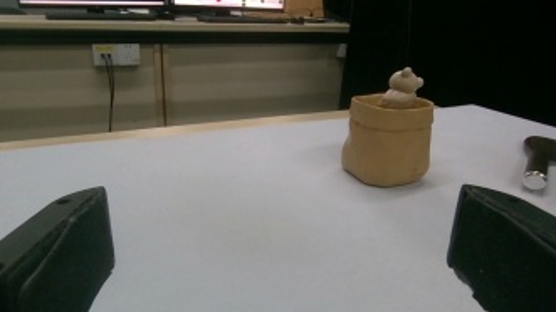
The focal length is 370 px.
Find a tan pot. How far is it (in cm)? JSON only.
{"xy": [388, 143], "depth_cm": 33.3}
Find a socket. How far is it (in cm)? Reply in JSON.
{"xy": [123, 52], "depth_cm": 137.8}
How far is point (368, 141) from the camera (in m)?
0.34
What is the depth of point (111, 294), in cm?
21.6
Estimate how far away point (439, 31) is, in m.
1.27
